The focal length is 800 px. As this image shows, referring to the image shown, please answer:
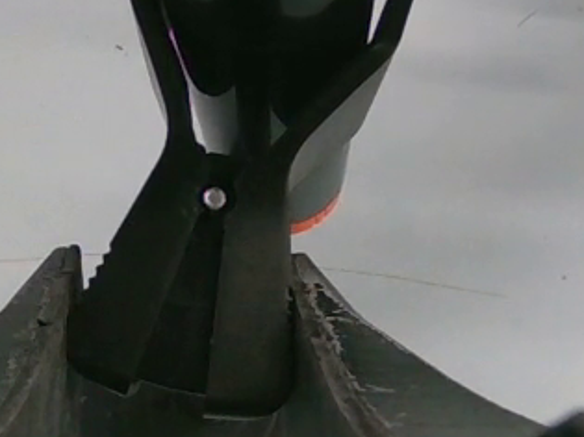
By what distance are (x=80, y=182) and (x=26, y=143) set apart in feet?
0.109

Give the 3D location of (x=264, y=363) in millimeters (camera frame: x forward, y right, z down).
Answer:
(116, -4, 21)

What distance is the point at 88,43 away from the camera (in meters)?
0.383

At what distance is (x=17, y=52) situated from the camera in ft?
1.238

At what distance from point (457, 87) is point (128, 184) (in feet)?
0.539

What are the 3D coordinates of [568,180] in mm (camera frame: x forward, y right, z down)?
(382, 125, -18)

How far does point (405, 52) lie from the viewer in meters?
0.398

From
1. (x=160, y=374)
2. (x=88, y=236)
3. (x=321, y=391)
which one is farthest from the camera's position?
(x=88, y=236)

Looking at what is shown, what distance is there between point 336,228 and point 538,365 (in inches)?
3.95

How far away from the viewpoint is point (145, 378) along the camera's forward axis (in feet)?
0.374

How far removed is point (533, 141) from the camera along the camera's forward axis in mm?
387

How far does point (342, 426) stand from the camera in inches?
3.21

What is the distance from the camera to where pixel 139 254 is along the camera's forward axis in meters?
0.119

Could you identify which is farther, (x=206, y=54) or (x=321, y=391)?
(x=206, y=54)

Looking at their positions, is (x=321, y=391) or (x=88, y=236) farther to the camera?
(x=88, y=236)

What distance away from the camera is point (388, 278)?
1.167 feet

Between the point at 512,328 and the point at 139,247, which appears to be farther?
the point at 512,328

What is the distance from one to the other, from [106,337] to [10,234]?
252 mm

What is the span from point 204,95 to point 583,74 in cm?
31.6

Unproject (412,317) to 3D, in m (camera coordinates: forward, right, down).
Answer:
(0.350, 0.050, 0.042)

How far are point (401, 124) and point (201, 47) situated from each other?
268 mm

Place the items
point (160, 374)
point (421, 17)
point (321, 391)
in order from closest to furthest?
point (321, 391)
point (160, 374)
point (421, 17)

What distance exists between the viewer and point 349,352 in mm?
96
